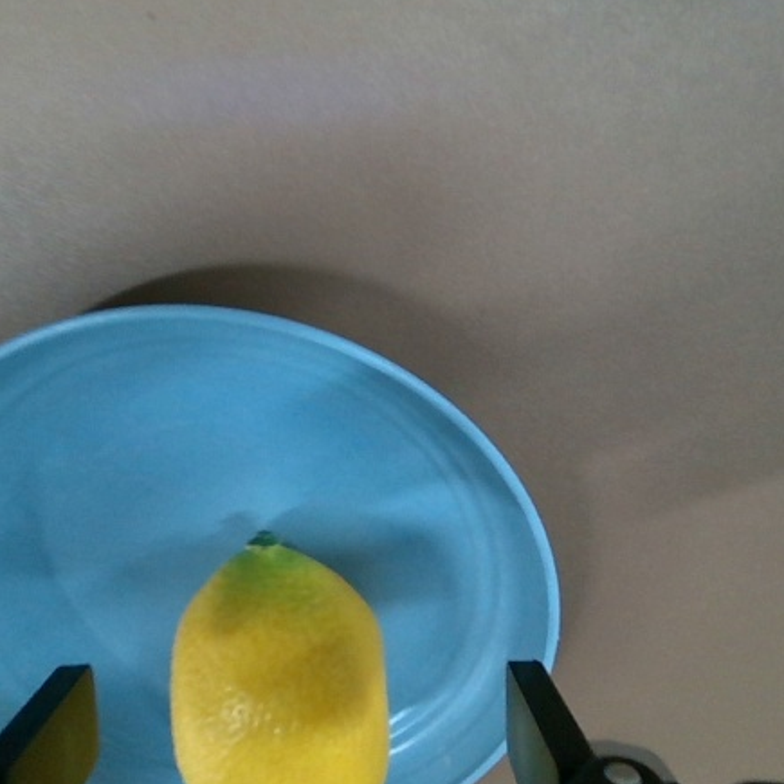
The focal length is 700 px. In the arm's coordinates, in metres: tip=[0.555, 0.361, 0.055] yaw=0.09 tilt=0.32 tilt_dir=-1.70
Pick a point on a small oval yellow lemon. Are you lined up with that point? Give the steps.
Small oval yellow lemon: pixel (278, 691)
Spot straight below the gripper: (317, 577)
Gap right in the picture ≈ -0.008 m
Gap up in the picture ≈ -0.016 m
Picture right, in the arm's axes = (cos(yaw), sin(yaw)) = (cos(0.09), sin(0.09)) = (0.996, 0.090)
Picture up, in the arm's axes = (-sin(yaw), cos(yaw)) = (-0.090, 0.996)
Move = gap right × picture right + gap up × picture up = -0.008 × (0.996, 0.090) + (-0.016) × (-0.090, 0.996) = (-0.007, -0.017) m
New position = tip + move = (0.555, 0.361) + (-0.007, -0.017) = (0.548, 0.344) m
Length of the move = √((-0.007)² + (-0.017)²) = 0.018 m
Lined up (within 0.02 m)? 0.018 < 0.02, so yes
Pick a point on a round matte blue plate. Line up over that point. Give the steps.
Round matte blue plate: pixel (40, 471)
Spot straight below the gripper: (317, 577)
Gap right in the picture ≈ -0.083 m
Gap up in the picture ≈ 0.023 m
Picture right, in the arm's axes = (cos(yaw), sin(yaw)) = (cos(0.09), sin(0.09)) = (0.996, 0.090)
Picture up, in the arm's axes = (-sin(yaw), cos(yaw)) = (-0.090, 0.996)
Move = gap right × picture right + gap up × picture up = -0.083 × (0.996, 0.090) + 0.023 × (-0.090, 0.996) = (-0.085, 0.015) m
New position = tip + move = (0.555, 0.361) + (-0.085, 0.015) = (0.470, 0.376) m
Length of the move = √((-0.085)² + 0.015²) = 0.086 m
Lined up to begin with (within 0.02 m)? 0.086 ≥ 0.02, so no
